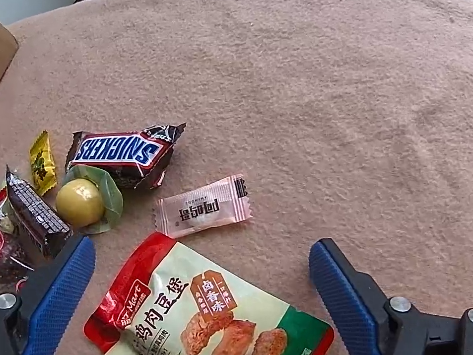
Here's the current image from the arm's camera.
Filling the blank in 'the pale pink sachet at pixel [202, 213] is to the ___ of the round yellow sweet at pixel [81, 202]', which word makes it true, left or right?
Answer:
right
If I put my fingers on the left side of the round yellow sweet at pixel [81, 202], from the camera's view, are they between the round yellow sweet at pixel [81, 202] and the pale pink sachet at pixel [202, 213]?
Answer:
no
